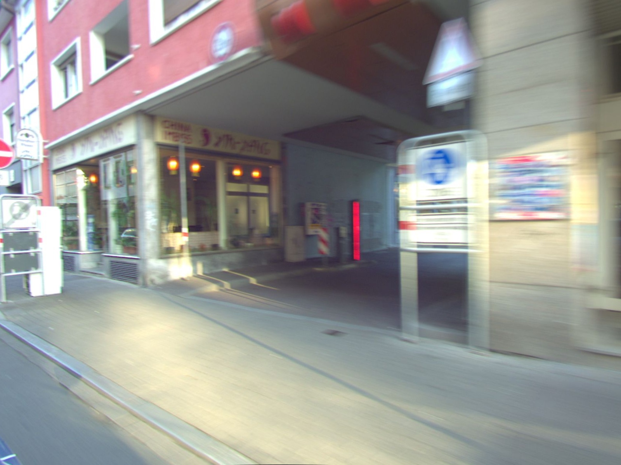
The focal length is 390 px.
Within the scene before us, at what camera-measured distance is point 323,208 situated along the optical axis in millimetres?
12871

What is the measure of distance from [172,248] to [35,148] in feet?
23.7

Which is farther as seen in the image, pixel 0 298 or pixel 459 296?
pixel 0 298

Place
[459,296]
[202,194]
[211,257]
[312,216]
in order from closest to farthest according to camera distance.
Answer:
[459,296] → [211,257] → [312,216] → [202,194]

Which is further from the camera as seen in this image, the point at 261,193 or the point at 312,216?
the point at 261,193

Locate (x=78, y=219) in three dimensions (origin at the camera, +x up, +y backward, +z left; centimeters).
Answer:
(43, -1305, 815)

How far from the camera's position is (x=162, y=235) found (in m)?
8.97

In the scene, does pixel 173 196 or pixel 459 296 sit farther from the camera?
pixel 173 196

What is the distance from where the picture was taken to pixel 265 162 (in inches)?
445

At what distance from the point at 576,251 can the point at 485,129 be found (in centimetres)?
137

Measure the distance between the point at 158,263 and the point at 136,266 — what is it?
1.93ft

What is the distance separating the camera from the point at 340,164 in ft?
47.5

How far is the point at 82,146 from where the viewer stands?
34.3ft

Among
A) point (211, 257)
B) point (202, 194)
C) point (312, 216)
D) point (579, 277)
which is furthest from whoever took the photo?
point (202, 194)

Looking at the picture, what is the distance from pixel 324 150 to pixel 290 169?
6.23 feet

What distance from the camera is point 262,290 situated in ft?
26.7

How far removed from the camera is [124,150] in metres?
8.91

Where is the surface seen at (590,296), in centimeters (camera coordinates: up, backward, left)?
(-54, -353, -241)

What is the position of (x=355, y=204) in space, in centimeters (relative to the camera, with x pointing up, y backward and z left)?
(87, -1234, -139)

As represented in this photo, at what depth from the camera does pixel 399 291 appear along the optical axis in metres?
7.63

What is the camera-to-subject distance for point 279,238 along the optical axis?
39.1 feet

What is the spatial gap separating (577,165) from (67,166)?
12256mm

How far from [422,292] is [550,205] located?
3.99 metres
